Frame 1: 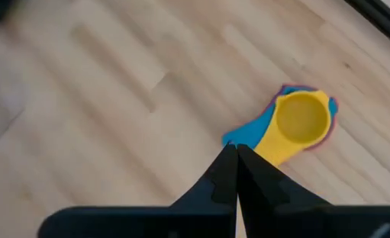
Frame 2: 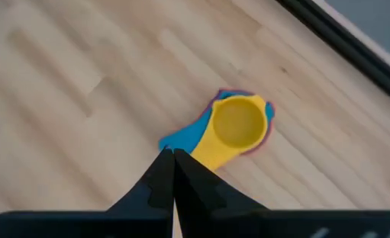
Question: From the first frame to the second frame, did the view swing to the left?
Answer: no

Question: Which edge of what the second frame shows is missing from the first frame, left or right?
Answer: right

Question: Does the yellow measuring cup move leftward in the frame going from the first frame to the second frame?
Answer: yes

